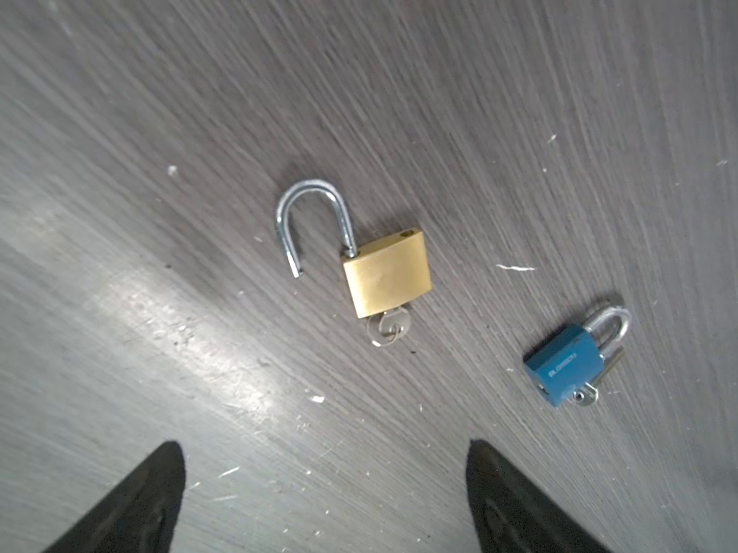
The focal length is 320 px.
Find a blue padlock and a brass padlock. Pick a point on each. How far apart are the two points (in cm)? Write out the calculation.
Blue padlock: at (568, 365), depth ~ 17.7 cm
Brass padlock: at (388, 274), depth ~ 13.4 cm
Difference across the image ~ 11.7 cm
Depth difference = 17.7 - 13.4 = 4.3 cm
Distance = sqrt(difference across the image**2 + depth difference**2) = sqrt(11.7**2 + 4.3**2) = 12.5 cm
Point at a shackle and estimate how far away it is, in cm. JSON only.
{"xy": [314, 186], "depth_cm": 11.7}
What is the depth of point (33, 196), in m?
0.105
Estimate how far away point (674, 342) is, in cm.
21.8
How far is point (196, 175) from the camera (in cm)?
11.4
